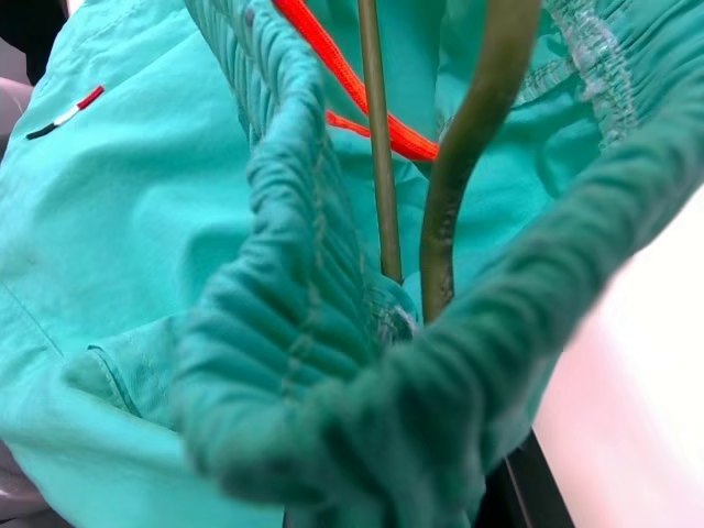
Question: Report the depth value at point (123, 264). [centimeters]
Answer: about 14.9 cm

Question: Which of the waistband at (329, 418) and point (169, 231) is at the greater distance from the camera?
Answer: point (169, 231)

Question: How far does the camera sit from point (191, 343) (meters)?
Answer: about 0.069 m

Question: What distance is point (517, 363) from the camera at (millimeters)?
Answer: about 61 mm

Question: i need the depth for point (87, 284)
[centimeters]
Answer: about 14.8 cm

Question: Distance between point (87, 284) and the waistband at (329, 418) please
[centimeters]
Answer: about 12.9 cm

